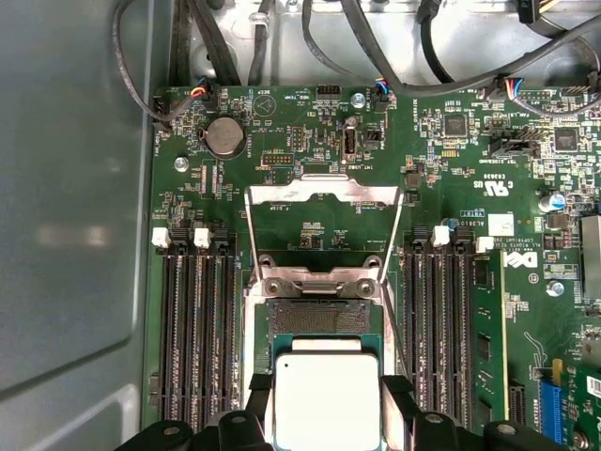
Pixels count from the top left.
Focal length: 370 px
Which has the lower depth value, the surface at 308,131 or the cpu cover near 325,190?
cpu cover near 325,190
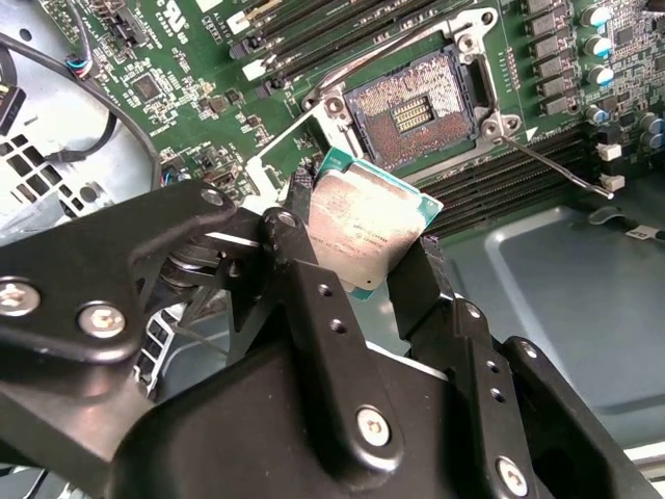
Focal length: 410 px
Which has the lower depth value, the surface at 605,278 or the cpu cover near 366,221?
cpu cover near 366,221
